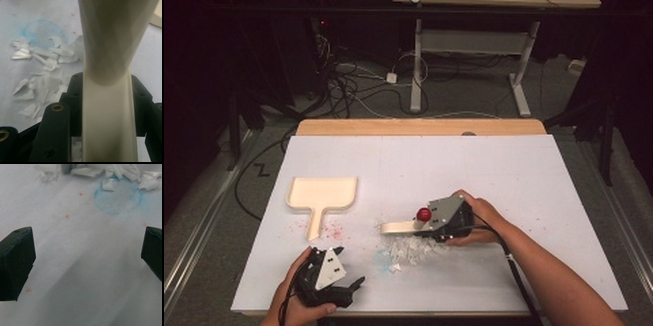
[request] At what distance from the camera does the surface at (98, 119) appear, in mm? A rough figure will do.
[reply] 75 mm
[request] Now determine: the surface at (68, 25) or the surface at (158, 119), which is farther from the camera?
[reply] the surface at (68, 25)
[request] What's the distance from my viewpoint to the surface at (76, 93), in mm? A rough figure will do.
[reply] 86 mm
